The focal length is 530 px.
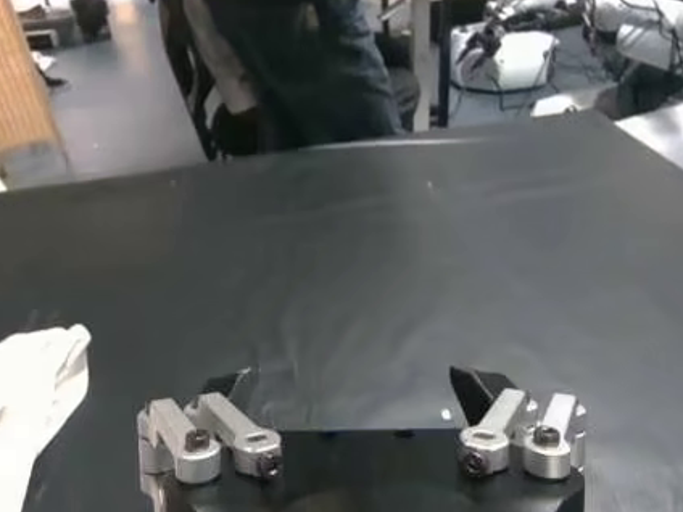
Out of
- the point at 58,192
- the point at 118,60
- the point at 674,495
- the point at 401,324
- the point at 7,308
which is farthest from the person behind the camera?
the point at 118,60

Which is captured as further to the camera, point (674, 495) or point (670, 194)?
point (670, 194)

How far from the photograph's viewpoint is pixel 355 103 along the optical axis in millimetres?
1107

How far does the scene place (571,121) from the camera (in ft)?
2.071

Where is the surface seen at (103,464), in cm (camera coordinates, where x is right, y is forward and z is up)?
(-14.7, 32.3, -12.9)

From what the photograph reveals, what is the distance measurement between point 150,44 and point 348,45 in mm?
3798

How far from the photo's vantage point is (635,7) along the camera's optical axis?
1.275 meters

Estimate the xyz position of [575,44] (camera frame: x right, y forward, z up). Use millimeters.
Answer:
(1413, 3211, 1278)

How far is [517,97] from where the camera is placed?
8.710ft

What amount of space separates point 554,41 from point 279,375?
2.782 meters

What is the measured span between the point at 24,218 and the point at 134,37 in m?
4.488

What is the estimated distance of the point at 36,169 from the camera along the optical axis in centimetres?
250.3

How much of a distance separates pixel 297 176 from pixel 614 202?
31.8cm

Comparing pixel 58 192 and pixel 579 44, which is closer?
pixel 58 192

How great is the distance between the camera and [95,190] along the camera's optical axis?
0.601m

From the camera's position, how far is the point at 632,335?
0.369 m

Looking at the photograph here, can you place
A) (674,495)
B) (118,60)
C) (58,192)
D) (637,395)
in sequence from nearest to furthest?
(674,495)
(637,395)
(58,192)
(118,60)

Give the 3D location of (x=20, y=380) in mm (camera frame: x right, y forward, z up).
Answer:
(-209, 337, -81)

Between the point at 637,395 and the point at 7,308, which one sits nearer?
the point at 637,395

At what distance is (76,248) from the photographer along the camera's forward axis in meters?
0.513

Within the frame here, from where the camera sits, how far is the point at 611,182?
0.522 m

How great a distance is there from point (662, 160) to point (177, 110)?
2.890m

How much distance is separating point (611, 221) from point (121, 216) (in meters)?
0.478
